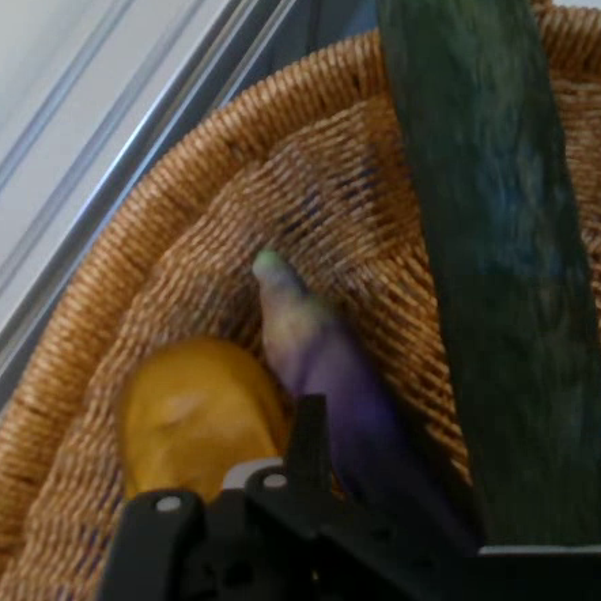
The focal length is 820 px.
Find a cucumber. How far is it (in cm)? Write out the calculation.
Position in the image: (496, 249)
Edge pixels: (430, 260), (577, 229)
Apparent size = √((577 − 430)² + (260 − 229)²) = 150 px
Real size ≈ 3.5 cm
Distance = focal length × real size ÷ apparent size = 820 × 3.5 ÷ 150 = 19.1 cm
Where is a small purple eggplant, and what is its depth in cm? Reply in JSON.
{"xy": [328, 371], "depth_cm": 25.8}
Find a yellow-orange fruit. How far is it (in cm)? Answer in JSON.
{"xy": [197, 412], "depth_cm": 23.7}
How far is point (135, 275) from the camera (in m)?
0.253
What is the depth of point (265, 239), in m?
0.273
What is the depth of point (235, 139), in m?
0.249
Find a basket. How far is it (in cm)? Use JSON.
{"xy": [124, 249], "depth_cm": 24.7}
